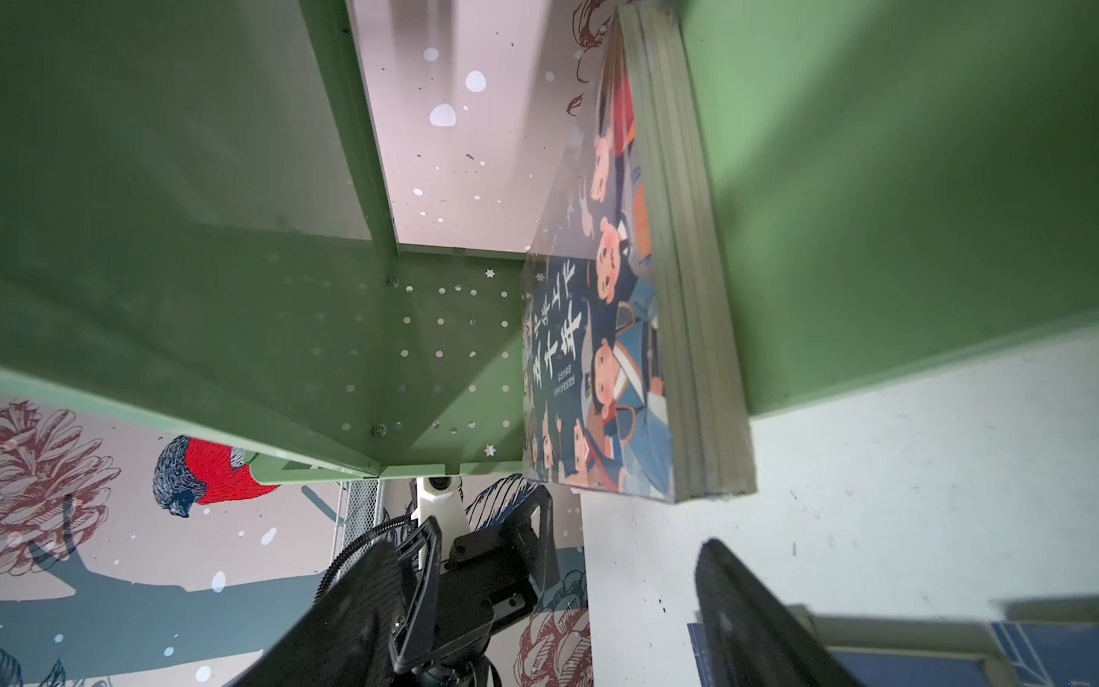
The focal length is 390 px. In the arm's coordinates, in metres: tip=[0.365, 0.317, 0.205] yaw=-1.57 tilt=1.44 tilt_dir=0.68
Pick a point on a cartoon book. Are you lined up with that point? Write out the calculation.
Cartoon book: pixel (635, 413)
Where the gripper would land if lowered straight down: (1092, 542)
Gap right in the image ≈ -0.014 m
Gap up in the image ≈ 0.038 m
Image right, in the arm's axes = (cos(yaw), sin(yaw)) = (cos(-1.57), sin(-1.57)) = (0.001, -1.000)
Image up, in the arm's axes = (-sin(yaw), cos(yaw)) = (1.000, 0.001)
Move = gap right × image right + gap up × image up = -0.014 × (0.001, -1.000) + 0.038 × (1.000, 0.001) = (0.038, 0.014) m
Target = tip + move = (0.365, 0.317) + (0.038, 0.014) = (0.403, 0.331) m
Length of the move = √(0.038² + 0.014²) = 0.040 m
Lined up (within 0.02 m)? 0.040 ≥ 0.02, so no
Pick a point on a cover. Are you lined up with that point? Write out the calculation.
Cover: pixel (593, 380)
Where the gripper would land if lowered straight down: (1092, 542)
Gap right in the image ≈ -0.048 m
Gap up in the image ≈ 0.059 m
Image right, in the arm's axes = (cos(yaw), sin(yaw)) = (cos(-1.57), sin(-1.57)) = (0.001, -1.000)
Image up, in the arm's axes = (-sin(yaw), cos(yaw)) = (1.000, 0.001)
Move = gap right × image right + gap up × image up = -0.048 × (0.001, -1.000) + 0.059 × (1.000, 0.001) = (0.059, 0.048) m
Target = tip + move = (0.365, 0.317) + (0.059, 0.048) = (0.424, 0.365) m
Length of the move = √(0.059² + 0.048²) = 0.076 m
Lined up (within 0.02 m)? 0.076 ≥ 0.02, so no
